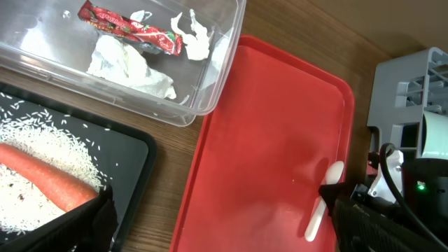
For the TCP to aim directly at the red candy wrapper at (x=105, y=19), the required in-plane correction is sixteen centimetres to the left and seven centimetres up.
Centering the tool tip on the orange carrot at (x=68, y=192) calls for a sideways translation of nineteen centimetres to the left.
The orange carrot at (x=68, y=192) lies ahead of the gripper tips, along the gripper axis, by fourteen centimetres.
Along where the gripper points, the separation between its tips and the red candy wrapper at (x=105, y=19) is twenty-six centimetres.
